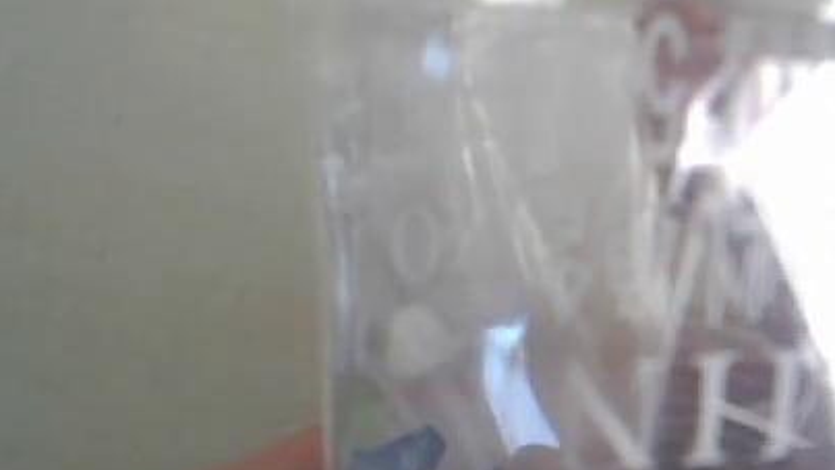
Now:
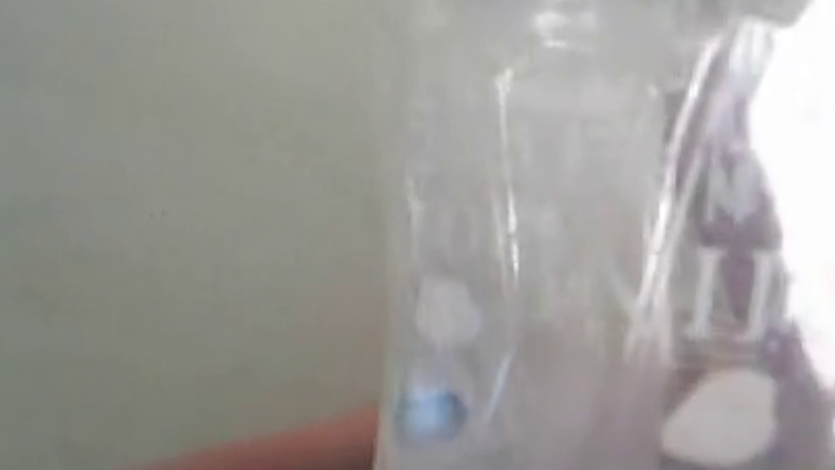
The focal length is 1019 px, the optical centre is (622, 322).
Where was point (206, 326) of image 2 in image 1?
[147, 223]
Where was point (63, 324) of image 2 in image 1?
out of view
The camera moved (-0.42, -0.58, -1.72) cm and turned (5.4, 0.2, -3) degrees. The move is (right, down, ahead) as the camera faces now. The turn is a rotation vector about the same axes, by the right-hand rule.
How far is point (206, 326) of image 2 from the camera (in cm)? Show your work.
In image 1: (147, 223)
Lens distortion: small
With the camera's turn undone = (147, 223) rotated by (-5.4, -0.2, 3) degrees = (149, 295)
Parallax in x = 149 - 206 = -57 px
Pixels from centre = 149 - 622 = -473 px
Depth = (focal length * move right - pixels from centre * move ahead) / parallax = (1019 * (-0.42) - (-473) * (-1.72)) / (-57) = (-427.98 - 813.56) / (-57) = -1241.54 / (-57) = 21.8 cm
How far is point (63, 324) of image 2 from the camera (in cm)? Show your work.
In image 1: out of view, so can't triangulate
Depth: about 21.7 cm
